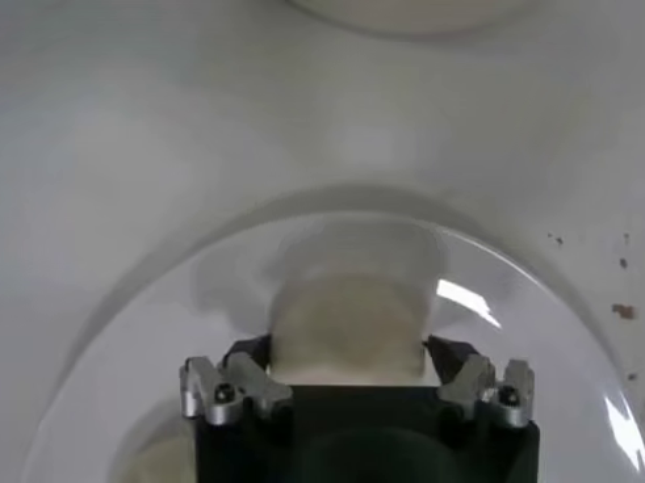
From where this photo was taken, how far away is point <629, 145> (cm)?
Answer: roughly 27.3cm
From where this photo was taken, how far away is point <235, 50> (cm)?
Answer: roughly 26.0cm
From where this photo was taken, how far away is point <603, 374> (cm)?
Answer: roughly 23.2cm
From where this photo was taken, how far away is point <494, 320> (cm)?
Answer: roughly 23.8cm
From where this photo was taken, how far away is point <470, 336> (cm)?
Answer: roughly 23.8cm
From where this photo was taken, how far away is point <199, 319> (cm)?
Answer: roughly 22.4cm
